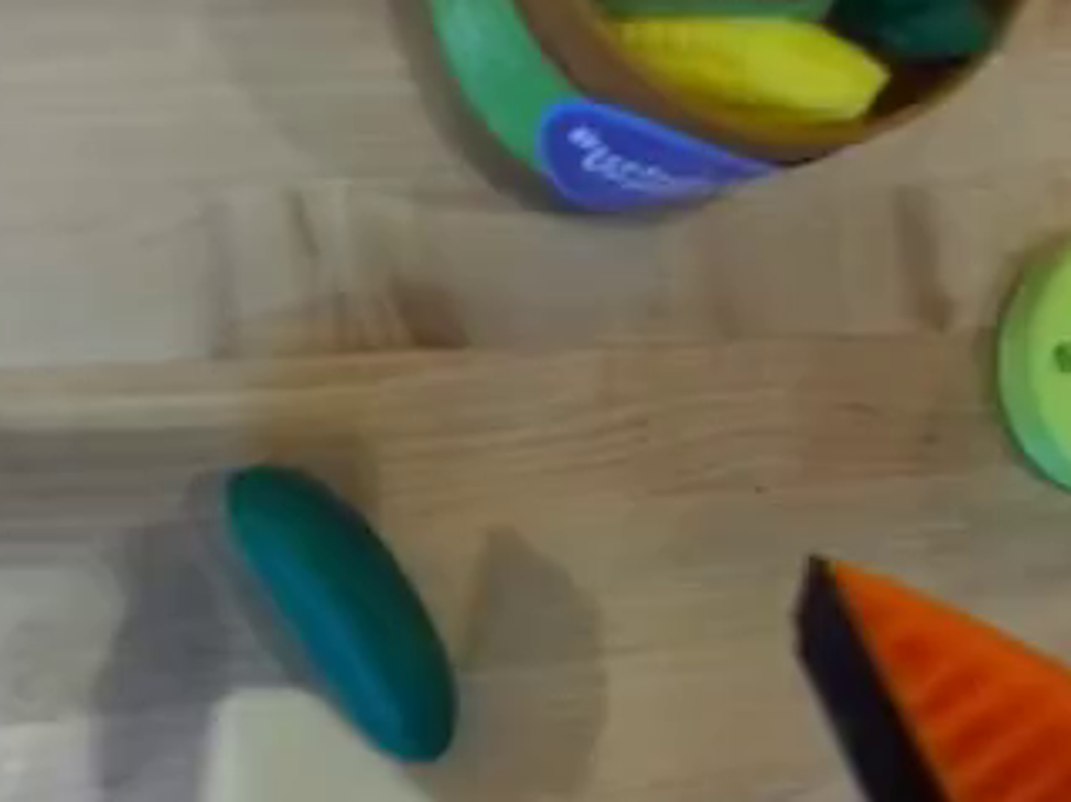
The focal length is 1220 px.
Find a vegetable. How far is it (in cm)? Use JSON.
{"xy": [340, 609], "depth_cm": 30.9}
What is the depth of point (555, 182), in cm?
32.8
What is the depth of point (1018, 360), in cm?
38.6
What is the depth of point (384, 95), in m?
0.343
